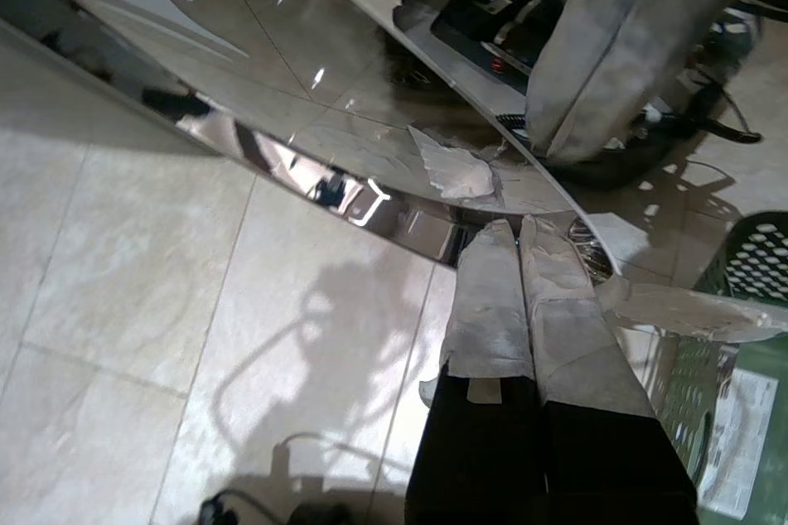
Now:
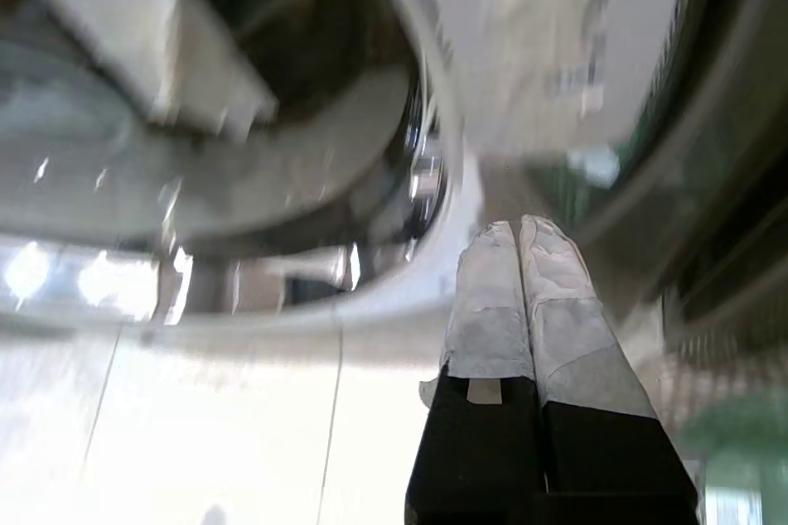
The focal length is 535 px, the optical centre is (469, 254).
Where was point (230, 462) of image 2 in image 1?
[348, 282]
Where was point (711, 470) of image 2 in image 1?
[743, 356]
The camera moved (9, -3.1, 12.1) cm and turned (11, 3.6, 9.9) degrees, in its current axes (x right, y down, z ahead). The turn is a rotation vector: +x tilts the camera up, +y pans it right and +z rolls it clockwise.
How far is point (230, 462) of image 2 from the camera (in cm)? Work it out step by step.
Same point in image 1: (348, 282)
Lens distortion: small
Corrected for the turn = (348, 282) rotated by (-11, -3.6, -9.9) degrees = (324, 413)
Parallax in x = 324 - 230 = 94 px
Pixels from centre = 324 - 469 = -145 px
Depth = (focal length · move right - pixels from centre · move ahead) / parallax = (535 · 9 - (-145) · 12.1) / 94 = (4815 - (-1754.5)) / 94 = 6569.5 / 94 = 69.9 cm
